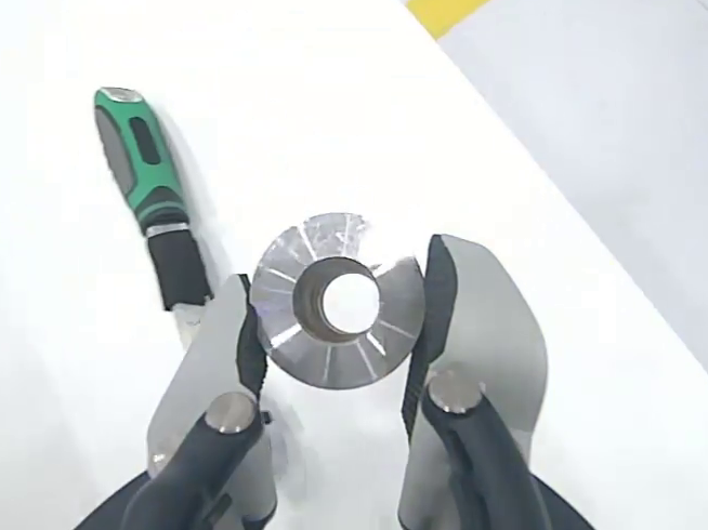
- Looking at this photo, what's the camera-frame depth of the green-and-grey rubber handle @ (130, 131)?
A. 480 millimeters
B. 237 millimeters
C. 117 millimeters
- B.
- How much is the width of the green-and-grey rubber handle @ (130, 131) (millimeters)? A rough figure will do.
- 23 millimeters
